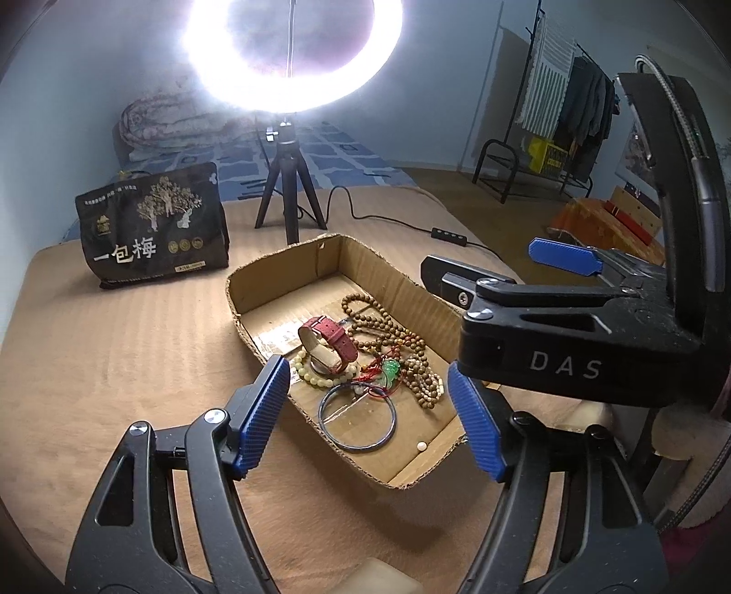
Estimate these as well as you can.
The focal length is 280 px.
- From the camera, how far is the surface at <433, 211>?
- The surface at <433, 211> is at a depth of 0.604 meters.
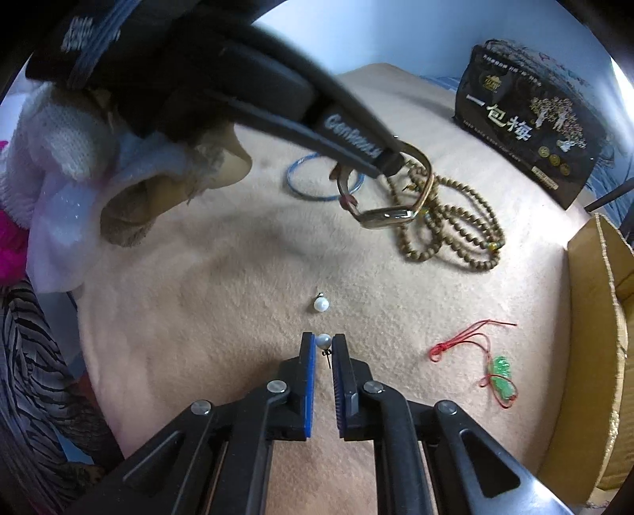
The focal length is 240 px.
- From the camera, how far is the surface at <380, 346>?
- The surface at <380, 346> is at a depth of 0.135 meters.
